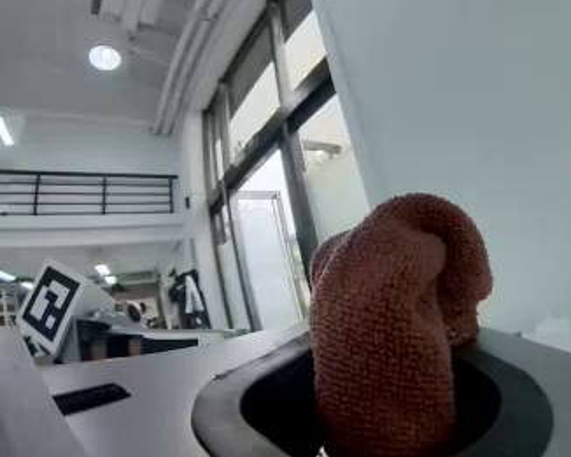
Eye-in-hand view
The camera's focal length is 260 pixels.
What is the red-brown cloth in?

a dark grey rimmed opening

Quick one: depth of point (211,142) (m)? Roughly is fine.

4.8 m.

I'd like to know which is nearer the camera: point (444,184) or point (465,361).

Point (465,361).

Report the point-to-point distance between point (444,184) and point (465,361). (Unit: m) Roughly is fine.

1.0 m.

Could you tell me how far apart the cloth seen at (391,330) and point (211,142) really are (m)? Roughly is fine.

5.2 m.

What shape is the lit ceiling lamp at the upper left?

round

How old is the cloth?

can't tell from the photo

